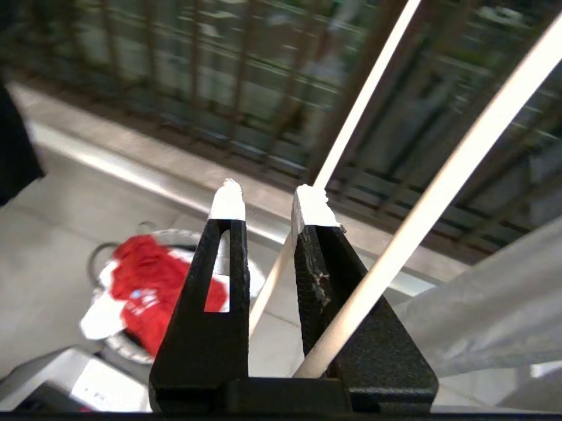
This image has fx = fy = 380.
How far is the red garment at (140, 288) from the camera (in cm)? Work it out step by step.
Physical size ≈ 22.2 cm
Opposite edges: (126, 327), (157, 244)
Apparent size = √((157 − 126)² + (327 − 244)²) = 89 px
Depth = focal length × physical size ÷ apparent size = 380 × 22.2 ÷ 89 = 94.8 cm
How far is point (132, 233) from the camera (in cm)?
141.2
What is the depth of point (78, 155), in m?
1.451
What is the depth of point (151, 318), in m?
0.935
